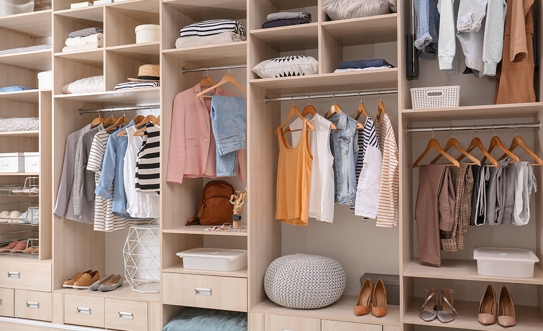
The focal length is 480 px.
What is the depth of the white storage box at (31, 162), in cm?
351.8
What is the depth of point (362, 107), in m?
2.955
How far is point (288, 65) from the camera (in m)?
2.814
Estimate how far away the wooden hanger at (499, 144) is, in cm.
273.2
